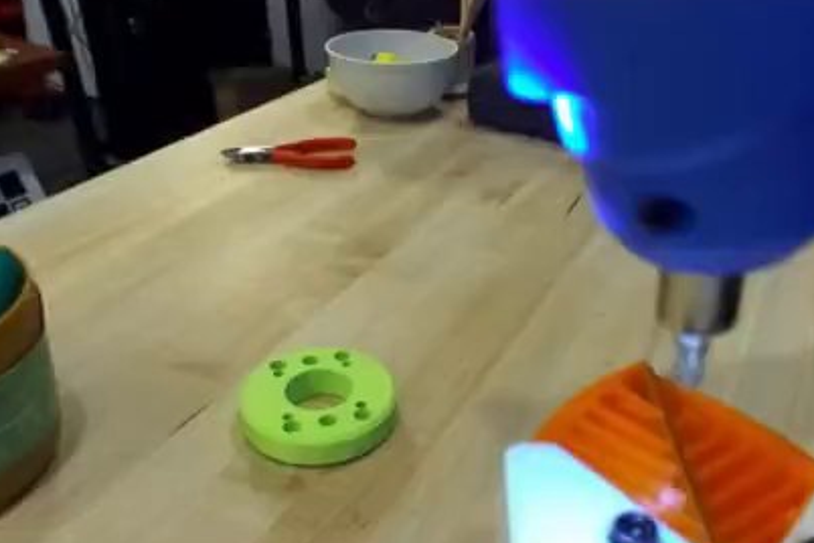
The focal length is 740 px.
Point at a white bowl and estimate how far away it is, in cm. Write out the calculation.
Position in the image: (397, 88)
Edges: (329, 73), (450, 73)
Apparent size = 450 - 329 = 121 px
Physical size ≈ 13.7 cm
Distance from the camera = focal length * physical size / apparent size = 740 * 13.7 / 121 = 83.8 cm
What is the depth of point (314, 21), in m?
2.163
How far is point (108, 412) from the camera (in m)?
0.430
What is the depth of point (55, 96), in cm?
181.5
